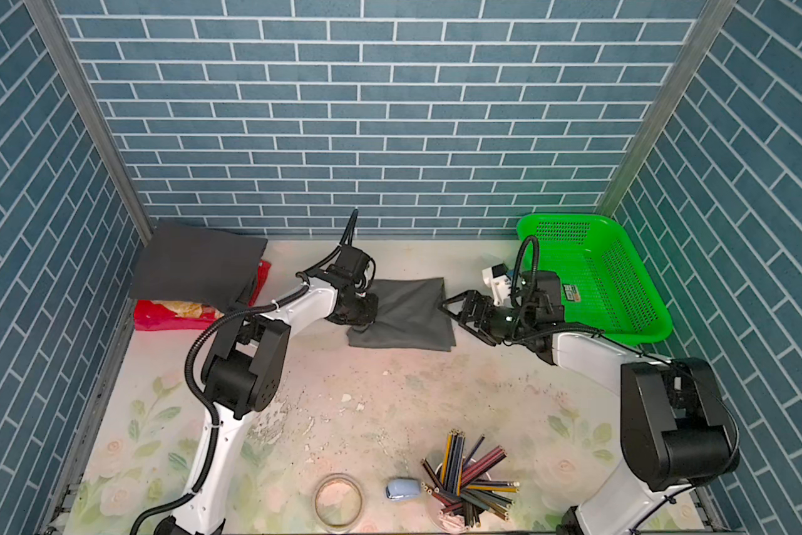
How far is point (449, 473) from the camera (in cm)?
75.0
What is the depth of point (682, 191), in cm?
93.1
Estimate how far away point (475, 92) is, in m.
0.956
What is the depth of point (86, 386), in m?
0.978
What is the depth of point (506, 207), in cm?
120.2
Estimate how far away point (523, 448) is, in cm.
88.6
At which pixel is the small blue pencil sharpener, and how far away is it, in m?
(396, 490), 0.793 m
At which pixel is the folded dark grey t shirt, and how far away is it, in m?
(198, 262), 1.012 m
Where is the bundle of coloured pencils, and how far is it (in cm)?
(460, 481), 75.9 cm
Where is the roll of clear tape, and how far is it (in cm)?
(339, 503), 81.7 cm
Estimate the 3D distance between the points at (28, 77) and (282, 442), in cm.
79.7
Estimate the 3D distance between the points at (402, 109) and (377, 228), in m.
0.353
